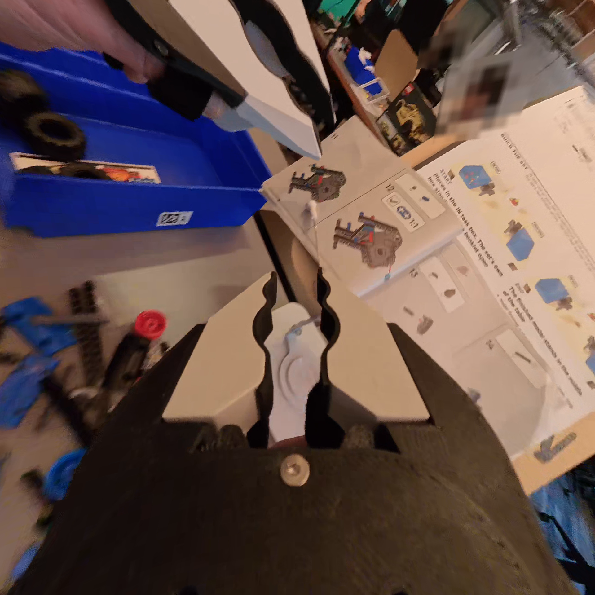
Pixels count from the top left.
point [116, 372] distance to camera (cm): 25
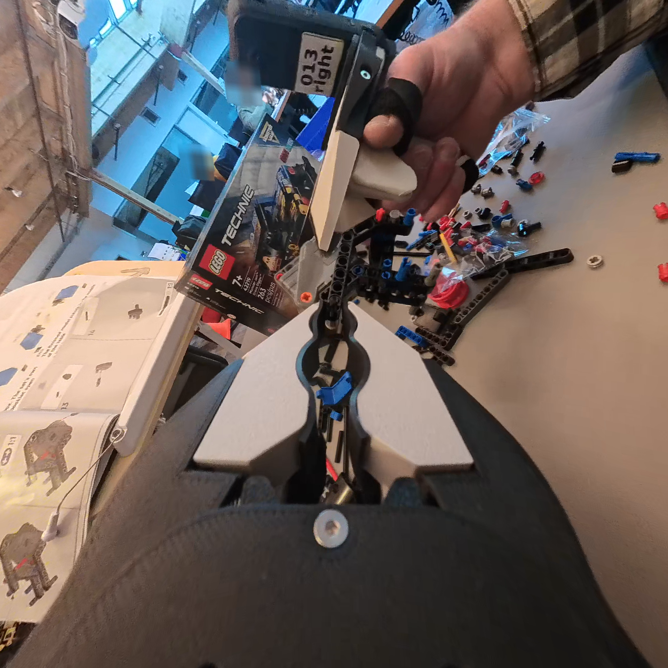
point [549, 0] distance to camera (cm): 17
